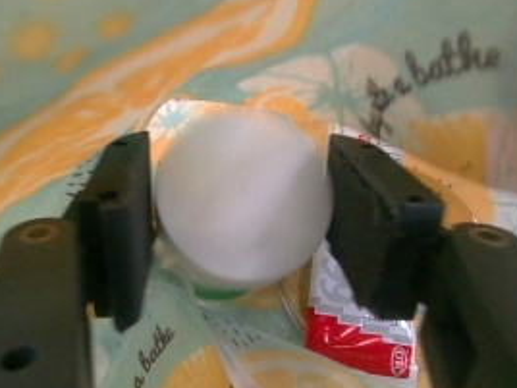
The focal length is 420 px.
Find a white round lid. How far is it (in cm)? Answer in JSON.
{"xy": [242, 207], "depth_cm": 9.8}
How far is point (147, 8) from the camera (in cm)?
19.2
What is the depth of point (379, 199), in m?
0.08
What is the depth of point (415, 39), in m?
0.18
